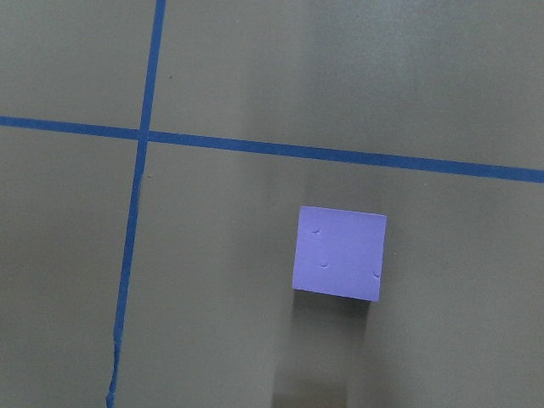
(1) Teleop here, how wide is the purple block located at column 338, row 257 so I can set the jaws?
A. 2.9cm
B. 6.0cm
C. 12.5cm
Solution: B
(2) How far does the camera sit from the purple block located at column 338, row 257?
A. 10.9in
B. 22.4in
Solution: A
